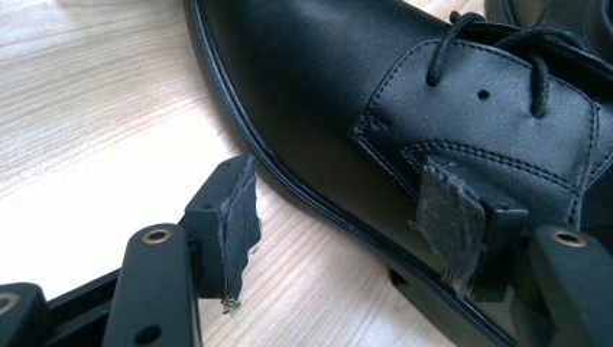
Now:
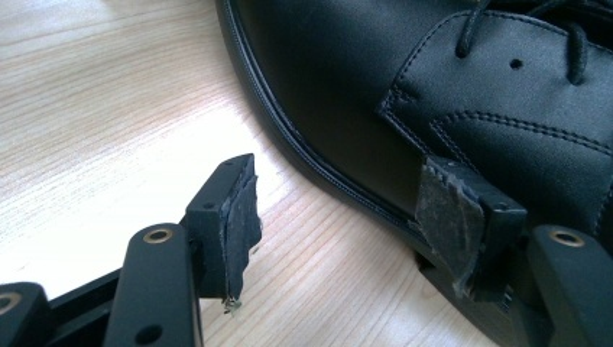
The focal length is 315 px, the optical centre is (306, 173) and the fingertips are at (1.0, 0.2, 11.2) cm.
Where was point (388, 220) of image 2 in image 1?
[362, 238]
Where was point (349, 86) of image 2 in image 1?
[321, 109]
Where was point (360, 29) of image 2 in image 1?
[333, 51]
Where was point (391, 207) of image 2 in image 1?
[364, 226]
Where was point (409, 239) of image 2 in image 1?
[382, 256]
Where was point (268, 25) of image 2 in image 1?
[239, 42]
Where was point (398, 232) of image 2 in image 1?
[371, 249]
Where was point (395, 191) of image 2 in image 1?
[368, 212]
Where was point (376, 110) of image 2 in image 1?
[349, 135]
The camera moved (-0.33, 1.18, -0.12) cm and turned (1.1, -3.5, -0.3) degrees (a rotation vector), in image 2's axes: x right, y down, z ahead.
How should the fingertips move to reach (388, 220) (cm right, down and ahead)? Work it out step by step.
Match in image 1: (362, 238)
Lens distortion: small
With the camera's turn undone = (362, 238) rotated by (-1.1, 3.5, 0.3) degrees = (382, 246)
Shift in y = 246 - 220 = 26 px
Pixels from centre = 246 - 173 = 73 px
Depth = (focal length * move down - pixels from centre * move ahead) / shift = (315 * 1.18 - 73 * (-0.12)) / 26 = (371.7 - (-8.76)) / 26 = 380.46 / 26 = 14.6 cm
Right of the camera = (x - centre x) * depth / focal length = (388 - 306) * 14.6 / 315 = 3.8 cm
Down from the camera = (y - centre y) * depth / focal length = (220 - 173) * 14.6 / 315 = 2.2 cm
Offset = (right, down, depth) - fingertips = (3.8, 2.2, 14.6) - (1.0, 0.2, 11.2) = (2.8, 2.0, 3.4) cm
Between the fingers? no
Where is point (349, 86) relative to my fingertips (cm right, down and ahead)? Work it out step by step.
Match in image 1: (321, 109)
Lens distortion: small
With the camera's turn undone = (321, 109) rotated by (-1.1, 3.5, 0.3) degrees = (341, 115)
Shift in y = 115 - 86 = 29 px
Pixels from centre = 115 - 173 = -58 px
Depth = (focal length * move down - pixels from centre * move ahead) / shift = (315 * 1.18 - (-58) * (-0.12)) / 29 = (371.7 - 6.96) / 29 = 364.74 / 29 = 12.6 cm
Right of the camera = (x - centre x) * depth / focal length = (349 - 306) * 12.6 / 315 = 1.7 cm
Down from the camera = (y - centre y) * depth / focal length = (86 - 173) * 12.6 / 315 = -3.5 cm
Offset = (right, down, depth) - fingertips = (1.7, -3.5, 12.6) - (1.0, 0.2, 11.2) = (0.7, -3.7, 1.4) cm
Between the fingers? no
